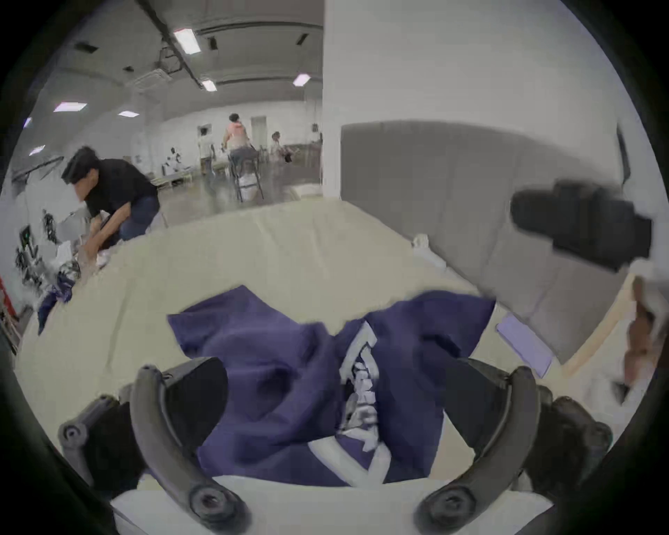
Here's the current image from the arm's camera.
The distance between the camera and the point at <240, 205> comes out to 260 cm.
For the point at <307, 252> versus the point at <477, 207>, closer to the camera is the point at <477, 207>.
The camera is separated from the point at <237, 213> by 81 cm.
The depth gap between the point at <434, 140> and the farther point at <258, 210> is 41 cm.
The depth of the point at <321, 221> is 72 cm.
